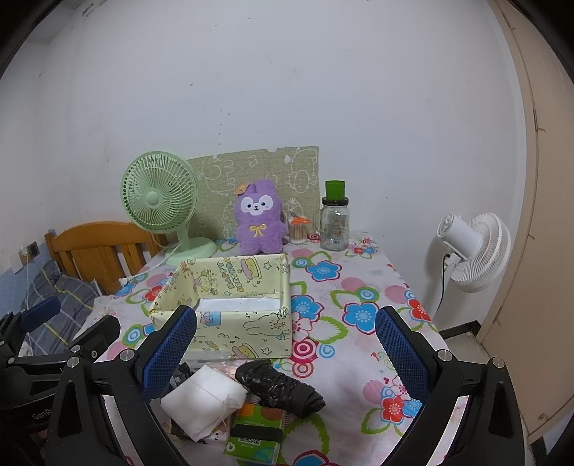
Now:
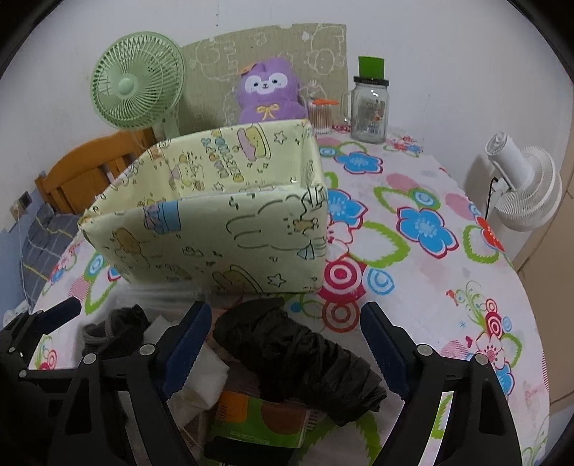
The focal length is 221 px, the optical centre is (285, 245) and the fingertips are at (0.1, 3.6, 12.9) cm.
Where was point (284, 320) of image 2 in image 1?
[271, 369]
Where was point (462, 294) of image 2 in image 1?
[382, 354]
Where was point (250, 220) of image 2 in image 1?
[254, 322]
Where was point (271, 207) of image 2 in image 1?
[264, 317]
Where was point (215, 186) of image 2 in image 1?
[225, 293]
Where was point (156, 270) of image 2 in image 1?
[198, 344]
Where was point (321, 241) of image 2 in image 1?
[287, 331]
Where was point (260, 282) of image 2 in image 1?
[258, 352]
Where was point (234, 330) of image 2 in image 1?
[245, 374]
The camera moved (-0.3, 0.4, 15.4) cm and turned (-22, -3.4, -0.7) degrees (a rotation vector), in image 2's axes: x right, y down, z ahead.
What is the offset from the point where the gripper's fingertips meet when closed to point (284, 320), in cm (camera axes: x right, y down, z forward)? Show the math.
In image 1: (271, 369)
Lens distortion: too large to triangulate
Depth ≈ 13.5 cm
Right of the camera ≈ -0.1 cm
Down from the camera ≈ 4.8 cm
Offset = (right, down, depth) − fingertips = (-0.1, 4.8, 13.5) − (0.1, 3.6, 12.9) = (-0.2, 1.2, 0.6) cm
Would closing now pinch that exact spot? maybe
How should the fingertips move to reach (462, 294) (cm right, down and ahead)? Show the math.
In image 1: (382, 354)
Lens distortion: too large to triangulate
Depth ≈ 15.3 cm
Right of the camera ≈ 16.5 cm
Down from the camera ≈ 4.6 cm
Offset = (right, down, depth) − fingertips = (16.5, 4.6, 15.3) − (0.1, 3.6, 12.9) = (16.4, 1.0, 2.4) cm
Would closing now pinch that exact spot? no
